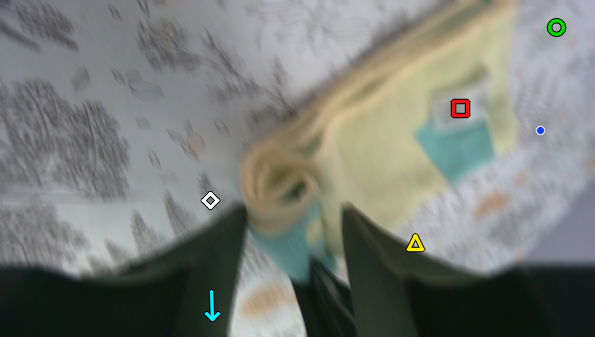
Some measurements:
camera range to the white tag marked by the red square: 18 cm
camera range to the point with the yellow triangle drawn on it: 33 cm
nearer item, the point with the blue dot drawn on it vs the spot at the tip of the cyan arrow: the spot at the tip of the cyan arrow
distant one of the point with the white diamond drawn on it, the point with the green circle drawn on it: the point with the green circle drawn on it
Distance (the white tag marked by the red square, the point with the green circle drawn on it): 13 cm
